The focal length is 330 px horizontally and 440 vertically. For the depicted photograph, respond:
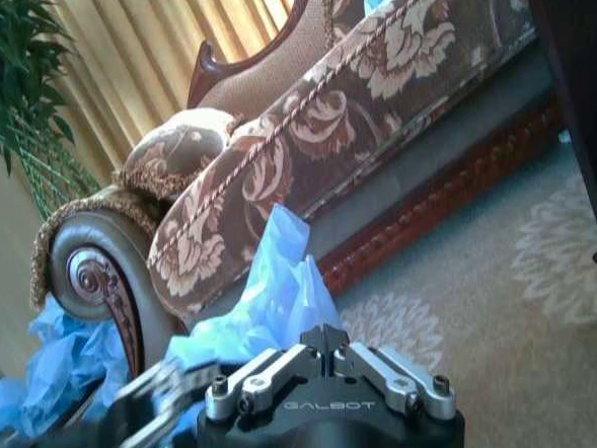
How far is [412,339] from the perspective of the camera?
71.0 cm

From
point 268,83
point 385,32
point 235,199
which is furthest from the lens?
point 268,83

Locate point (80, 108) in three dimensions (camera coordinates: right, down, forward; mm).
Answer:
(-1598, -632, 2427)

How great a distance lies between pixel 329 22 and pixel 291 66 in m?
0.315

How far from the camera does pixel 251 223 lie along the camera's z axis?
779 mm

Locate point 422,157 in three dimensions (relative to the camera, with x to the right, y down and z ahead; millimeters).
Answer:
(297, -119, 791)

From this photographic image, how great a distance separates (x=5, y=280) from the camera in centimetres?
207.8

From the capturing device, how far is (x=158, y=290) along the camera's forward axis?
85.3cm

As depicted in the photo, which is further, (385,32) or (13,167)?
(13,167)

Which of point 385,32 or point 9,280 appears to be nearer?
point 385,32

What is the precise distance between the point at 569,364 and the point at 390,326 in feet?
1.176

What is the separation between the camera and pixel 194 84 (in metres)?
1.735

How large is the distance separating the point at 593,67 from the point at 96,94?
275.1 centimetres

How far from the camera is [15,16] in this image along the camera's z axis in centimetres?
162.1

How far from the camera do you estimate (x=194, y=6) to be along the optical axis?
2174 mm

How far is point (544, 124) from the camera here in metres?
0.741

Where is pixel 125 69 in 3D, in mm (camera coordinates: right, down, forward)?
(-1212, -810, 2318)

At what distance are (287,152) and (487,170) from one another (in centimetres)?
47.3

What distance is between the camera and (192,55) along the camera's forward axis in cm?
226.6

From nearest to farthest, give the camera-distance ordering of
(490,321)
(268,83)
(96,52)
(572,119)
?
(572,119)
(490,321)
(268,83)
(96,52)

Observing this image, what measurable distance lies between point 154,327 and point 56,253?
310mm

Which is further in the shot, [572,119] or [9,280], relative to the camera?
[9,280]

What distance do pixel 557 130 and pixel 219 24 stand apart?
2016 mm
